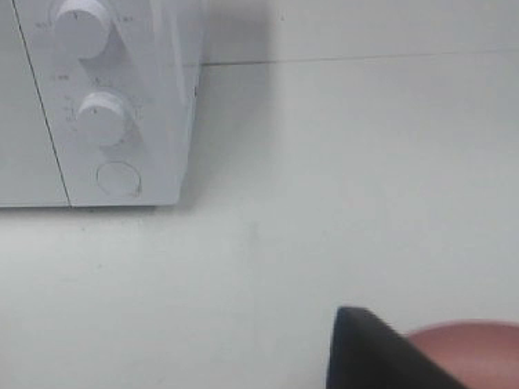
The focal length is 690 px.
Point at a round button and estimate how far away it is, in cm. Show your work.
Location: (84, 24)
Opposite edges: (61, 3), (105, 46)
Size in pixels = sqrt((105 - 61)^2 + (46 - 3)^2) = 62 px
Real size ≈ 3.8 cm
Distance from the camera = focal length * real size / size in pixels = 690 * 3.8 / 62 = 42.3 cm
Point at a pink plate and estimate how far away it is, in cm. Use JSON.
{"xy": [501, 362], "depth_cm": 42.5}
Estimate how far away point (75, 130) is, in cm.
50.6
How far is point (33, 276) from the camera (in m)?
0.53
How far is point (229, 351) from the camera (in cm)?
45.7
